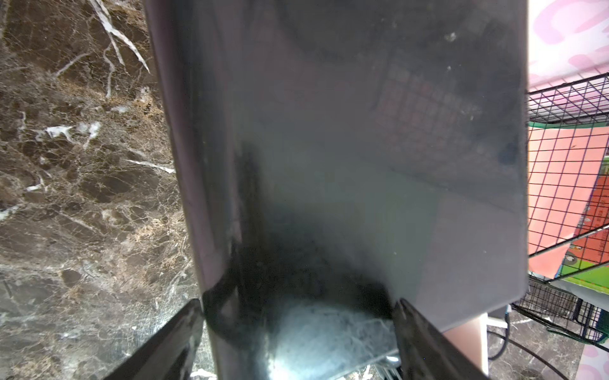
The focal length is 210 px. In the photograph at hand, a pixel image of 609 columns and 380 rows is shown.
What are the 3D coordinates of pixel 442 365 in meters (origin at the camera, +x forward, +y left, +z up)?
(0.068, -0.046, -0.052)

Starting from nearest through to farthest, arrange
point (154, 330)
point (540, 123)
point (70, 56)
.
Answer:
1. point (70, 56)
2. point (154, 330)
3. point (540, 123)

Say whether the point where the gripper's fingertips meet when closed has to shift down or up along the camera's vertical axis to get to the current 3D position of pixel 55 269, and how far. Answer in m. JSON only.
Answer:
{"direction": "down", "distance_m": 0.024}

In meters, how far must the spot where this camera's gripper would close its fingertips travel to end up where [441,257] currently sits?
0.072

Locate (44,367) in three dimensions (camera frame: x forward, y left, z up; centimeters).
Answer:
(21.8, 26.0, -17.1)

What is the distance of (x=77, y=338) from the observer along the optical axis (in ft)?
0.734

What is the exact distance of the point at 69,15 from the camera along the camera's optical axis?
0.646ft

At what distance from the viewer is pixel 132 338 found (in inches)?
9.32

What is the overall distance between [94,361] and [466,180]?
1.225ft

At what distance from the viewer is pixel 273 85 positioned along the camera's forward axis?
80mm

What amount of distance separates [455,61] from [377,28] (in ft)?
0.144

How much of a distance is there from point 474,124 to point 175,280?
29.5cm

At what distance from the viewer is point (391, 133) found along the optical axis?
9.6cm

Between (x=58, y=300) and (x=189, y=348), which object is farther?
(x=58, y=300)

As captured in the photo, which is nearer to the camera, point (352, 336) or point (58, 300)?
point (352, 336)

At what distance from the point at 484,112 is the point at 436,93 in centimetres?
3.3

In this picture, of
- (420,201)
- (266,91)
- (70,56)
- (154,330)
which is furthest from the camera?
(154,330)

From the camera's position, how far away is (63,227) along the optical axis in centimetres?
21.1

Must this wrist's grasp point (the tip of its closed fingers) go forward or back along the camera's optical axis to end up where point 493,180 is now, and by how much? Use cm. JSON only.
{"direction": "forward", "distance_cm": 2.0}

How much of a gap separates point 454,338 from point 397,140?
155mm

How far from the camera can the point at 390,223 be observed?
96mm

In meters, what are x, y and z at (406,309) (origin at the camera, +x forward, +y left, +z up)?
(0.089, -0.046, -0.047)

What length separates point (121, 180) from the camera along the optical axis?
220 mm

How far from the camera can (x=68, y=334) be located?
8.71 inches

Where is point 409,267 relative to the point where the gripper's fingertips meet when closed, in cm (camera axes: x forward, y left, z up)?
(0.4, -5.2, 1.7)

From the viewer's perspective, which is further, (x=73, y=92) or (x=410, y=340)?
(x=73, y=92)

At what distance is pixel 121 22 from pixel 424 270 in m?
0.317
